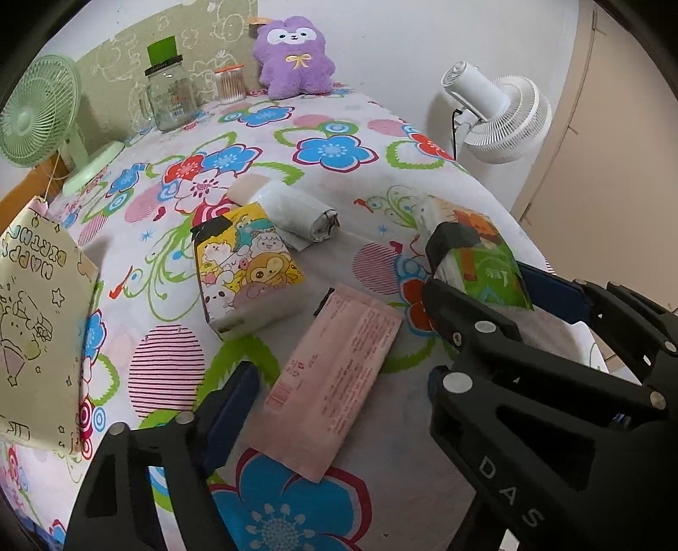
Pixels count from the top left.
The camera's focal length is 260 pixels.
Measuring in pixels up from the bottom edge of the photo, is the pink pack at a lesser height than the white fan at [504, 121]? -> yes
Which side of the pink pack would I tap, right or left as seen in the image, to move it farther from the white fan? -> right
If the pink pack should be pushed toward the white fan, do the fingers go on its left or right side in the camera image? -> left
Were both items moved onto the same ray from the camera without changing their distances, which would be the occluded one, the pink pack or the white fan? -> the white fan
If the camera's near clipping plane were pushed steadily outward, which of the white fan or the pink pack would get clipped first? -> the pink pack
